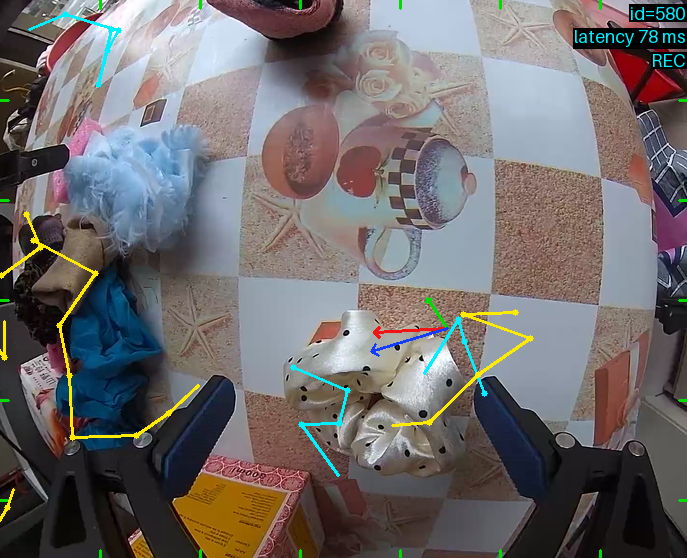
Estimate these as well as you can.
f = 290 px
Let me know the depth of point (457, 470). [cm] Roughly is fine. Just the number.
22
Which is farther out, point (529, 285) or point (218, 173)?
point (218, 173)
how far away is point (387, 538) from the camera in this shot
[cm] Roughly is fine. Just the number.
25
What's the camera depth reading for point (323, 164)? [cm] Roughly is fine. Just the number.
23
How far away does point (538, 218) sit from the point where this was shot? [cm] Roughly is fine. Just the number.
19
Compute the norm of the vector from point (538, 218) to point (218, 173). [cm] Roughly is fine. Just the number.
29
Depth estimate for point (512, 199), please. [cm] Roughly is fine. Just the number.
20
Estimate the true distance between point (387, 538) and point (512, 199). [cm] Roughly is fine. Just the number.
39
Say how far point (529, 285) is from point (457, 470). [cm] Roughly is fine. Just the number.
18
